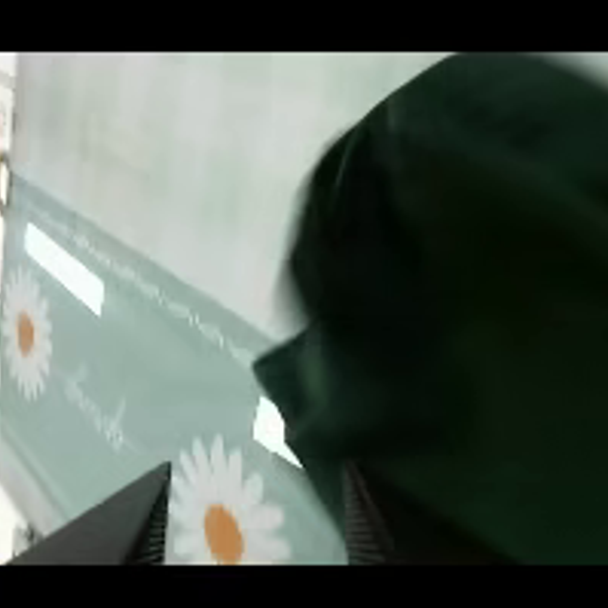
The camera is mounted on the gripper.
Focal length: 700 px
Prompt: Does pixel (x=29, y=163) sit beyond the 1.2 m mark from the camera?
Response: No

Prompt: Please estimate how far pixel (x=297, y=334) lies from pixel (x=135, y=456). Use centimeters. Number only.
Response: 20.8

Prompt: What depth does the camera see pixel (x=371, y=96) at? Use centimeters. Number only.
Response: 29.0

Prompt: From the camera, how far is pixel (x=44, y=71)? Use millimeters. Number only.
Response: 536

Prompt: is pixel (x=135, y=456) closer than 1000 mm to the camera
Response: Yes

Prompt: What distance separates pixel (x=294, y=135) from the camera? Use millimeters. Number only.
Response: 327

